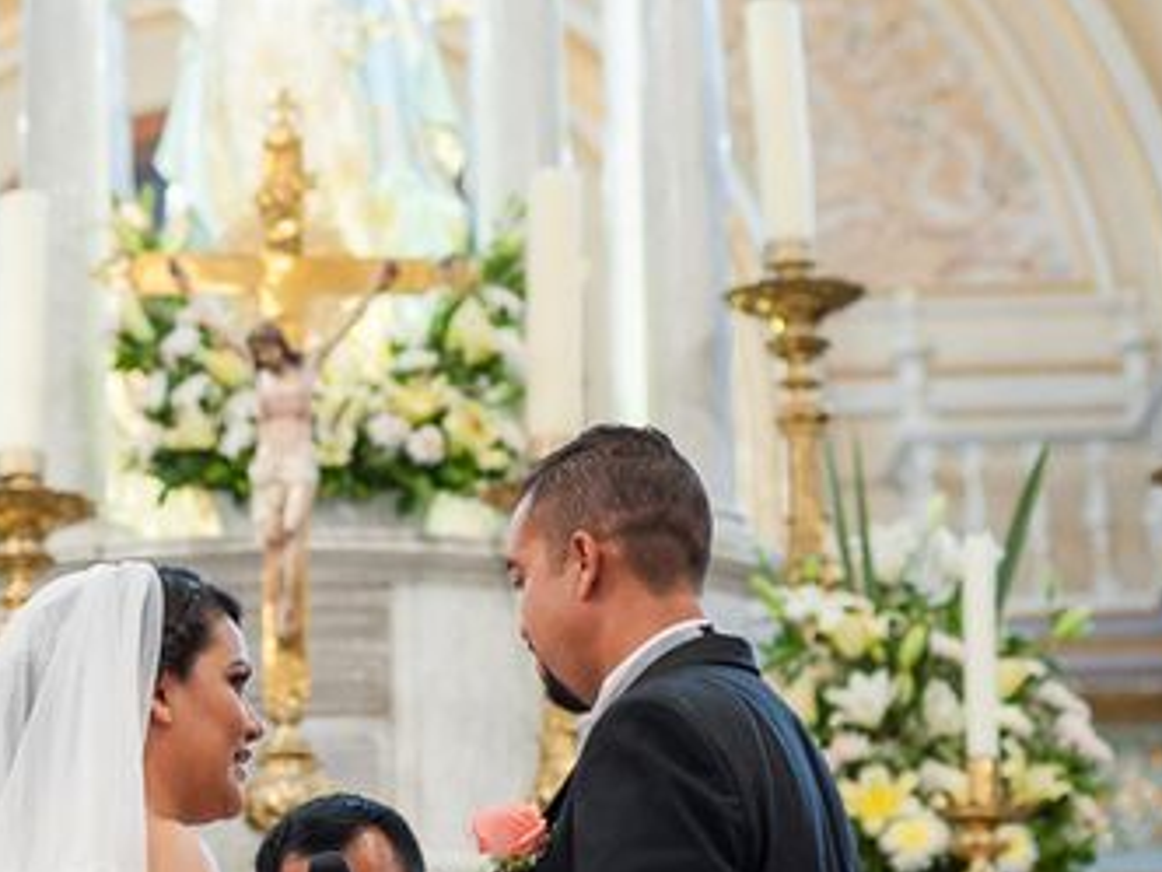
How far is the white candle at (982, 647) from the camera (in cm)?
642.6
